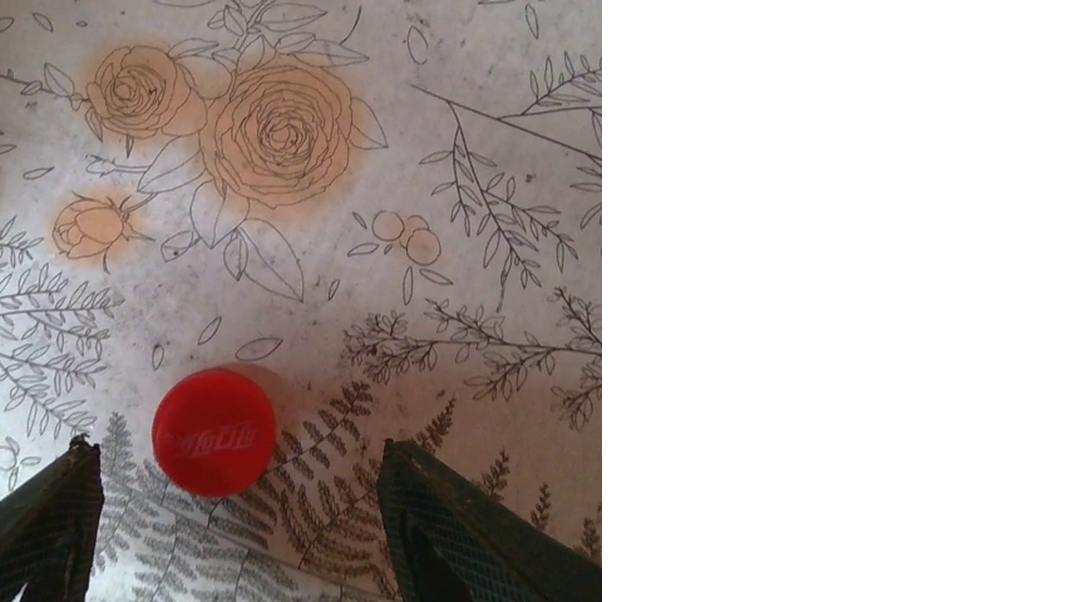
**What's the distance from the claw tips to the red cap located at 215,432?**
20 millimeters

